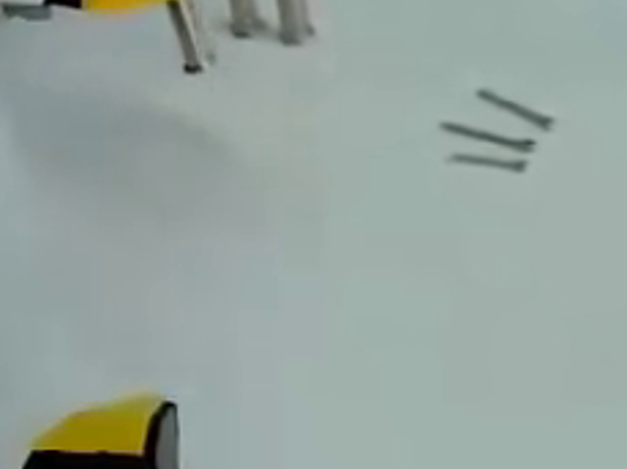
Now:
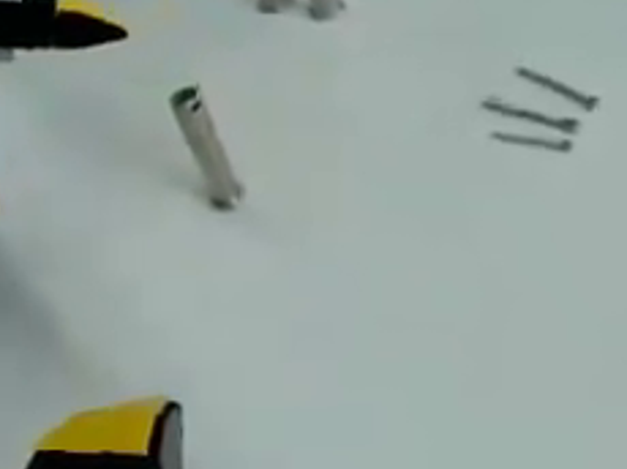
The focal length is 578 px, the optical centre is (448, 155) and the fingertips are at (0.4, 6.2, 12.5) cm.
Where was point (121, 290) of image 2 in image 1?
[104, 303]
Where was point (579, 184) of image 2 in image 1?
[548, 202]
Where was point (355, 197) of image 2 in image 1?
[325, 216]
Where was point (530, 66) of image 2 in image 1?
[491, 89]
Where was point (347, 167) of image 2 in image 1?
[317, 188]
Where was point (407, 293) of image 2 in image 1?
[374, 306]
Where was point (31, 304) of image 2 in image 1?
[17, 316]
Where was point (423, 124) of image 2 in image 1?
[394, 146]
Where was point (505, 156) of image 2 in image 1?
[472, 176]
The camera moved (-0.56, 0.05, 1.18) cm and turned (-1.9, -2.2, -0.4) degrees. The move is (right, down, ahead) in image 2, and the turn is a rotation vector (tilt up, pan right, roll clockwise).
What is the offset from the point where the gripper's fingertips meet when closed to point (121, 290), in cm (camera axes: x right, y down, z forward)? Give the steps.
Match in image 1: (104, 303)
Lens distortion: too large to triangulate
Estimated depth: about 22.4 cm
Right of the camera: about -14.7 cm
Down from the camera: about 6.0 cm
Offset = (right, down, depth) - fingertips = (-14.7, 6.0, 22.4) - (0.4, 6.2, 12.5) = (-15.1, -0.2, 9.9) cm
Would closing now pinch that exact spot? no
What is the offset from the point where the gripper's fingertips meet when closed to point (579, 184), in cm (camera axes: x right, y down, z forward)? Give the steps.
Match in image 1: (548, 202)
Lens distortion: too large to triangulate
Estimated depth: about 26.0 cm
Right of the camera = (x - centre x) * depth / focal length = (579 - 448) * 26.0 / 578 = 5.9 cm
Down from the camera = (y - centre y) * depth / focal length = (184 - 155) * 26.0 / 578 = 1.3 cm
Offset = (right, down, depth) - fingertips = (5.9, 1.3, 26.0) - (0.4, 6.2, 12.5) = (5.5, -4.9, 13.5) cm
Would closing now pinch that exact spot? no
